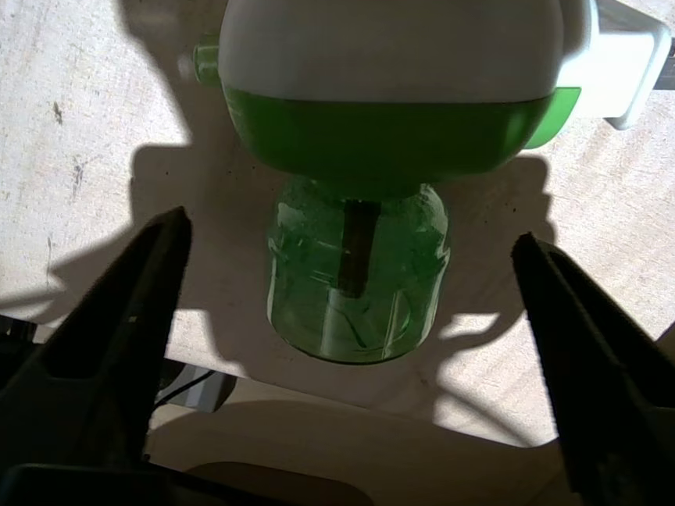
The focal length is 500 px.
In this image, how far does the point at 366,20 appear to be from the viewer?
73 mm

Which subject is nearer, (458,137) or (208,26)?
(458,137)

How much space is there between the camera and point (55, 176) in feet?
0.442

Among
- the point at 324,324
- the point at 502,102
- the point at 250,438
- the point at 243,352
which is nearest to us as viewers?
the point at 502,102

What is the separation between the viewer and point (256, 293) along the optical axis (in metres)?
0.161

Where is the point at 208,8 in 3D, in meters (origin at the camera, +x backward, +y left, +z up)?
(-0.116, 0.030, 0.057)

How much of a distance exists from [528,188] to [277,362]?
100mm

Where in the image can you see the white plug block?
[624,62]

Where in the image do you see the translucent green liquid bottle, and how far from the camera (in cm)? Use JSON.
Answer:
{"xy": [356, 280], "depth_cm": 10.8}

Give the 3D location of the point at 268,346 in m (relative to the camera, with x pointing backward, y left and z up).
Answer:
(-0.174, 0.024, -0.032)

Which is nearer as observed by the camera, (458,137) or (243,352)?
(458,137)

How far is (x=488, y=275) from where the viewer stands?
0.539 feet

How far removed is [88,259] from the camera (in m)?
0.150

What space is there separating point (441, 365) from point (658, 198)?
86 mm

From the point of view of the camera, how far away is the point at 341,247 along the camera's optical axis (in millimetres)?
105

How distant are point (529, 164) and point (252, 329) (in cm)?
10.0

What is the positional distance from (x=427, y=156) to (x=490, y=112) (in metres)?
0.012

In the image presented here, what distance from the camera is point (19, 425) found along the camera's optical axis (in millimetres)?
63

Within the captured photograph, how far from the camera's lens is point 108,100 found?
0.125m
